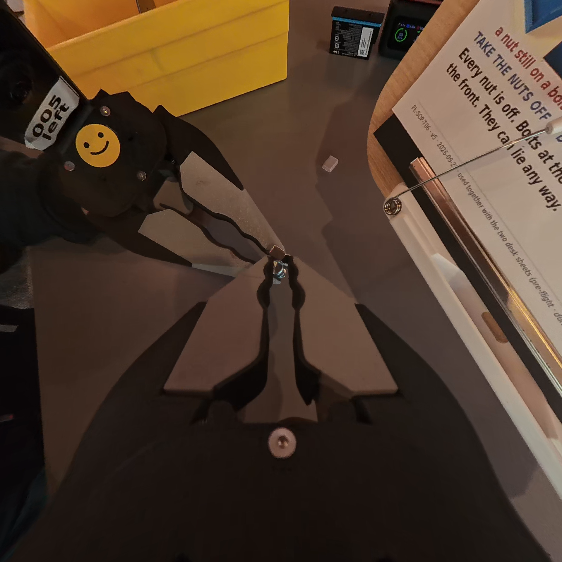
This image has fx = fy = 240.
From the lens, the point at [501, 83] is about 11.5 centimeters away.
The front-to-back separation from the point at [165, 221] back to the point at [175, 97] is 11.7 centimeters.
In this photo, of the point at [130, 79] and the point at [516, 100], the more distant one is the point at [130, 79].
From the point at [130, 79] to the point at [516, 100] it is 31.9 centimeters.
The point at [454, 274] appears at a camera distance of 14.5 centimeters.
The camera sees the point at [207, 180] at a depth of 15.7 centimeters.
